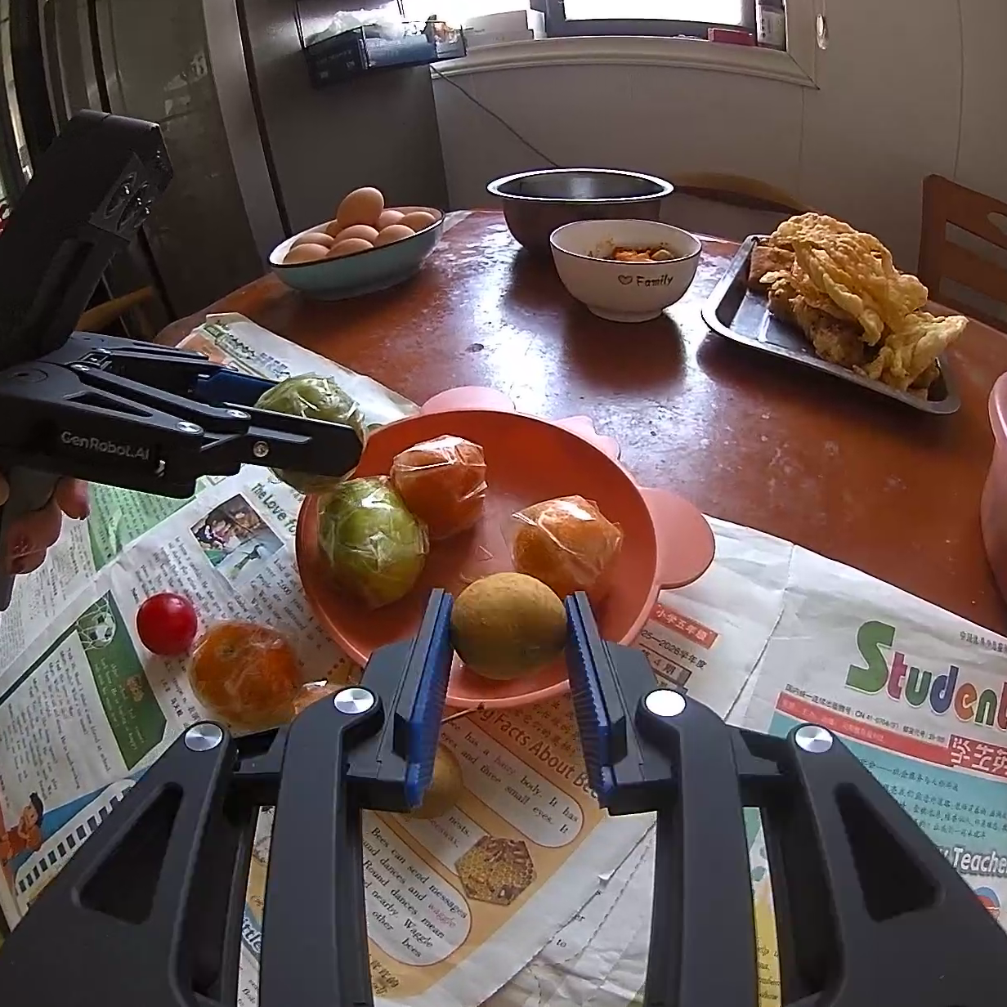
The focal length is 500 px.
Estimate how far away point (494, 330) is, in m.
0.364
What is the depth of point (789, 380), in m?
0.292
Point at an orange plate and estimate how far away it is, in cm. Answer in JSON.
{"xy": [595, 467], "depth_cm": 21.8}
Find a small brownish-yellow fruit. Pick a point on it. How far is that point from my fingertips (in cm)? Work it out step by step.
Where the fingertips would meet: at (511, 622), depth ≈ 12.9 cm
Small brownish-yellow fruit: at (508, 624), depth ≈ 10.7 cm
Ahead = object depth − fingertip depth = 10.7 − 12.9 = -2.2 cm
Right of the fingertips ≈ -0.1 cm
Down from the fingertips ≈ -0.6 cm
Distance = √(ahead² + right² + down²) = √((-2.2)² + (-0.1)² + (-0.6)²) = 2.3 cm
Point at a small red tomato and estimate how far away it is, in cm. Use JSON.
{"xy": [166, 622], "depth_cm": 17.6}
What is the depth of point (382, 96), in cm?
82.4
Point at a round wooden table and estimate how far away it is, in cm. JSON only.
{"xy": [799, 451], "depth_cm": 24.5}
